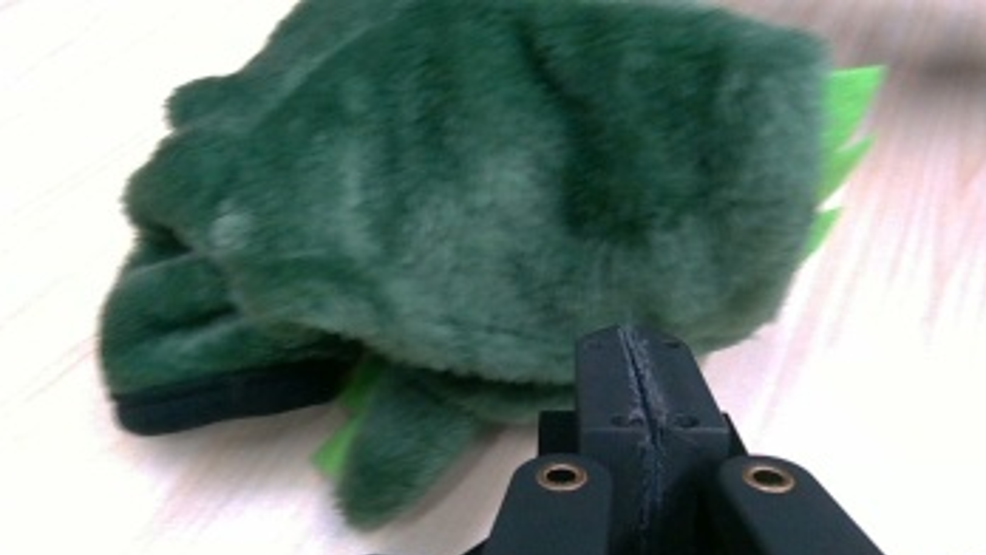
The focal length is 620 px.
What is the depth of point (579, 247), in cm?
12.1
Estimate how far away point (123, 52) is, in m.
0.21
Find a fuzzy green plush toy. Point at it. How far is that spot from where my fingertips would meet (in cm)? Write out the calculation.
Where the fingertips would meet: at (624, 381), depth ~ 11.4 cm
Fuzzy green plush toy: at (477, 176), depth ~ 11.4 cm
Forward = object depth - fingertip depth = 11.4 - 11.4 = 0.0 cm
Right of the fingertips ~ -2.7 cm
Down from the fingertips ~ -3.8 cm
Distance = sqrt(forward**2 + right**2 + down**2) = sqrt(0.0**2 + (-2.7)**2 + (-3.8)**2) = 4.7 cm
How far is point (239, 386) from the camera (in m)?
0.13
